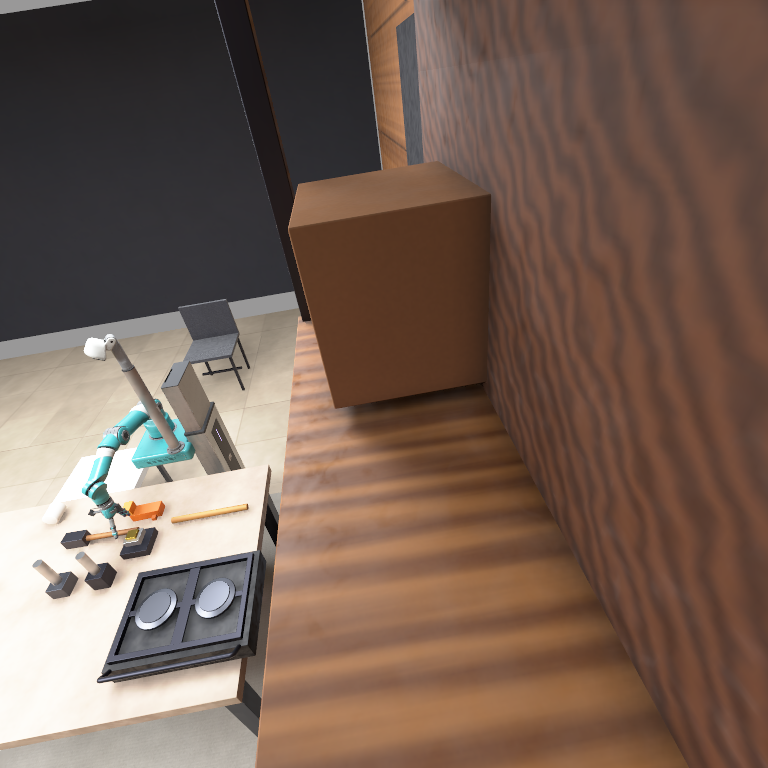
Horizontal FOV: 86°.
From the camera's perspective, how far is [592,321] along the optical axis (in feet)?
0.910

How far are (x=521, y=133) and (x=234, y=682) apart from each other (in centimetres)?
173.0

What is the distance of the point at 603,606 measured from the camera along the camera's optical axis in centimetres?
33.6

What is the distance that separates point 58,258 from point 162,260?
1.257 meters

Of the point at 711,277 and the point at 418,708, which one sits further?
the point at 418,708

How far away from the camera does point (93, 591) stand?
174.1 centimetres

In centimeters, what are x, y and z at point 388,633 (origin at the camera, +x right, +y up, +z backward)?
(0.4, -20.7, -34.3)

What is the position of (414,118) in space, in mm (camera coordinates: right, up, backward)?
(124, 1075, -1674)

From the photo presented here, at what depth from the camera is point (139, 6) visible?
4076 millimetres

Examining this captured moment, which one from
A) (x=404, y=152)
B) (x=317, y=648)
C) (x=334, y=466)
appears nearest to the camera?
(x=317, y=648)

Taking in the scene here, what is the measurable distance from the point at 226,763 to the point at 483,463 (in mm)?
2183

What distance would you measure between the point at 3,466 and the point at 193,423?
111.39 inches

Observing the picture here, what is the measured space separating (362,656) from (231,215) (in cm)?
581.1

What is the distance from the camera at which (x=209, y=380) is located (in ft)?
14.169

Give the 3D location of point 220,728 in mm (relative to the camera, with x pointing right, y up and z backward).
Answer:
(-749, -1577, -1892)

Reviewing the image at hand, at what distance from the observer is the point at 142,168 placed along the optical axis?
15.951ft

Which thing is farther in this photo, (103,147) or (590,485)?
(103,147)

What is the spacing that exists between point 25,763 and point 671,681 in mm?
2878

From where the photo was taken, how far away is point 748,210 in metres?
0.157

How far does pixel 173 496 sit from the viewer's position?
211.3 centimetres

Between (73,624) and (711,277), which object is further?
(73,624)

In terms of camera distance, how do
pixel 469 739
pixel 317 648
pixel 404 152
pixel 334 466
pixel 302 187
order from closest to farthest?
pixel 469 739 < pixel 317 648 < pixel 334 466 < pixel 302 187 < pixel 404 152

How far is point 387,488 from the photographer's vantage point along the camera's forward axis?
18.29 inches
